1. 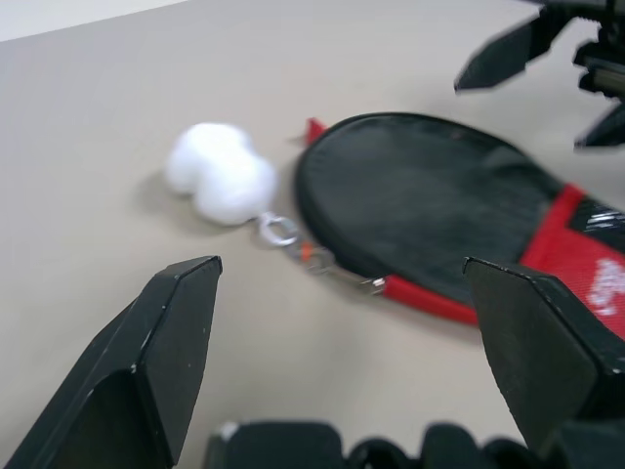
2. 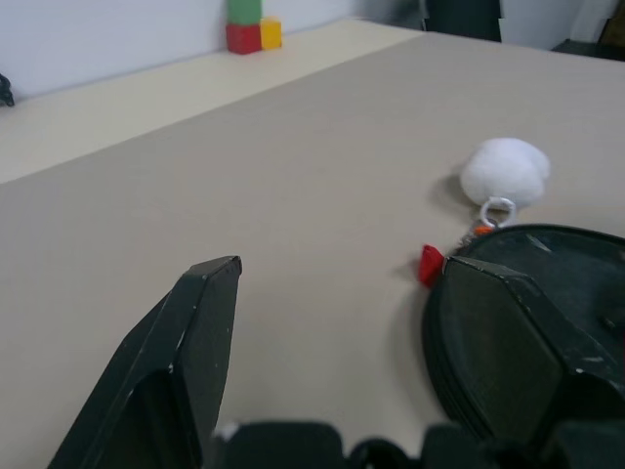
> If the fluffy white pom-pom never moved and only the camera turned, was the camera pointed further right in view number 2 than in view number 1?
no
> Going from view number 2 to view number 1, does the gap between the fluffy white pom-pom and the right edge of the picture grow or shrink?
grow
